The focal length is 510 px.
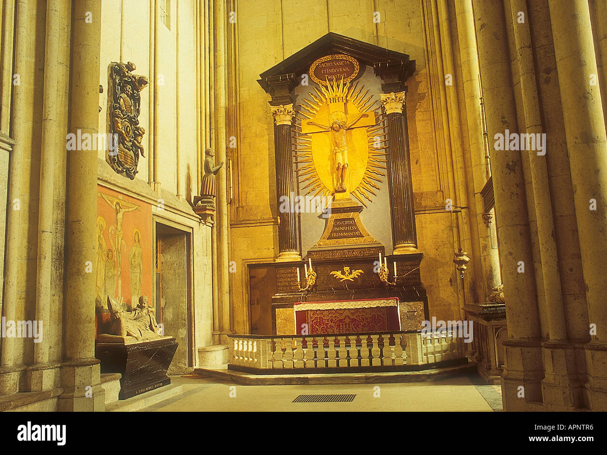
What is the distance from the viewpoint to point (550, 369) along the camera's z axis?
439 cm

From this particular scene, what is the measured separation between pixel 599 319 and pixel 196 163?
9074 mm

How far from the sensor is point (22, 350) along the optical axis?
5.23 metres

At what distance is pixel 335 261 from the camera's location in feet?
36.5

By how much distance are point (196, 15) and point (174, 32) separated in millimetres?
1596

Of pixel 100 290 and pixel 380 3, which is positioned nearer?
pixel 100 290

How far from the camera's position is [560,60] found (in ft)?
15.1

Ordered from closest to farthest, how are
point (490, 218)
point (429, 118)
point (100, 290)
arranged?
point (100, 290) < point (490, 218) < point (429, 118)

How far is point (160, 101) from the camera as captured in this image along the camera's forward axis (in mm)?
9831

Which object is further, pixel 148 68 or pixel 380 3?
pixel 380 3

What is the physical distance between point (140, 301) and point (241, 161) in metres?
6.02

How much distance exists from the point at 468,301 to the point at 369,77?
5772 millimetres

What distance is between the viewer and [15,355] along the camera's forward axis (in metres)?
5.15

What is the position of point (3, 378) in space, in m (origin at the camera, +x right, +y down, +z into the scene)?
(-2.94, 1.48, 5.00)

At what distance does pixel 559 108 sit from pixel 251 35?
33.6 ft

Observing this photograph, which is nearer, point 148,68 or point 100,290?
point 100,290

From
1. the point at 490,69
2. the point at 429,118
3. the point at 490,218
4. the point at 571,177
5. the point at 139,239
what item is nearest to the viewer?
the point at 571,177

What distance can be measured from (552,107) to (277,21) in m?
10.0

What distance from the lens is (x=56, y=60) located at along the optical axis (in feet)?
19.2

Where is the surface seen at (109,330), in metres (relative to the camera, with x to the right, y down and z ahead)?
(-2.61, 1.38, 6.86)

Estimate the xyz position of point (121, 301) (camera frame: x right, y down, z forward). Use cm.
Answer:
(-271, 110, 759)

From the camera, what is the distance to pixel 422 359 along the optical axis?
7.84 m

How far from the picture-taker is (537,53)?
4.91 metres
